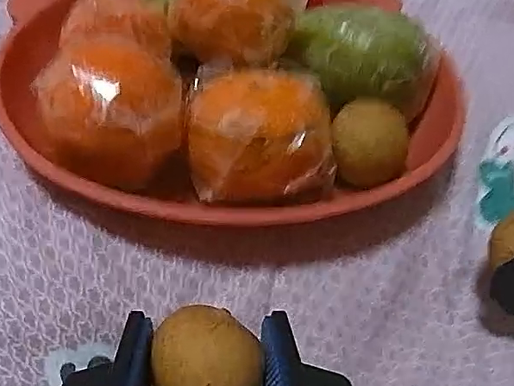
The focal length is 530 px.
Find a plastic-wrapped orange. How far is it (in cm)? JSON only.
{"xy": [259, 141], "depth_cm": 13.5}
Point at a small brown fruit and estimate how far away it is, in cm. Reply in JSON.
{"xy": [206, 359], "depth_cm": 10.9}
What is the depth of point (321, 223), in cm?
15.3
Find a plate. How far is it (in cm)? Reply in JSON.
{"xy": [43, 0], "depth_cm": 18.1}
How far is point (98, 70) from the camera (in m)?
0.13
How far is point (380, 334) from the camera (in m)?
0.14
